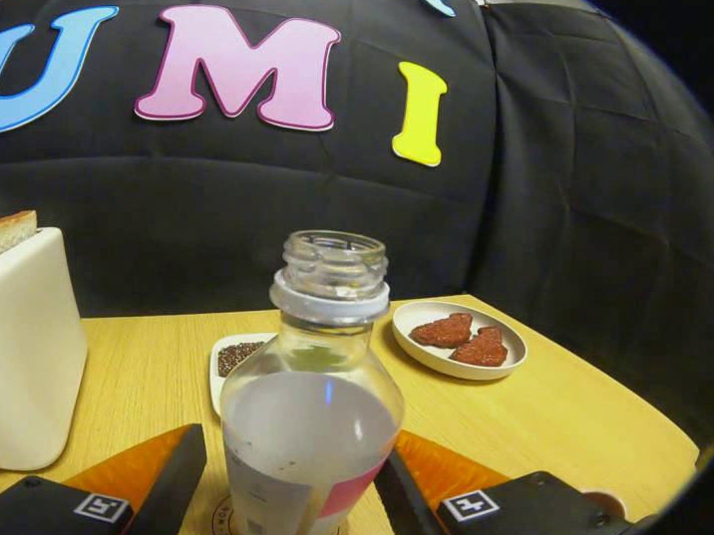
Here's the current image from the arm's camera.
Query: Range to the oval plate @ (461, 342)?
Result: 42.0 centimetres from the camera.
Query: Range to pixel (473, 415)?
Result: 28.9 centimetres from the camera.
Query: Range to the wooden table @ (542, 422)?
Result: 27.9 centimetres from the camera.
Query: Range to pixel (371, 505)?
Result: 16.7 centimetres from the camera.
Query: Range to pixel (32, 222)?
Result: 17.3 centimetres from the camera.
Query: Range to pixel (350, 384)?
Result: 8.2 centimetres from the camera.
